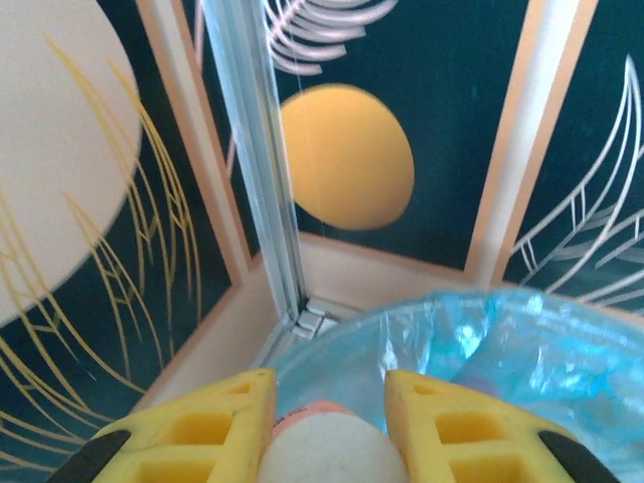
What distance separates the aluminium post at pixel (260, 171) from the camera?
The depth is 17.7 in.
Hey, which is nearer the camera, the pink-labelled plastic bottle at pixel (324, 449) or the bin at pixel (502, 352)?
It looks like the pink-labelled plastic bottle is nearer.
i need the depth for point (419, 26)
Roughly 12.4 in.
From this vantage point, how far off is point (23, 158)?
Maybe 9.4 in.
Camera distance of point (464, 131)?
Roughly 14.0 in.
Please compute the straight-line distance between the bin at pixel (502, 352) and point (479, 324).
0.7 in or so.
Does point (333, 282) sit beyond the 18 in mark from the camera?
yes
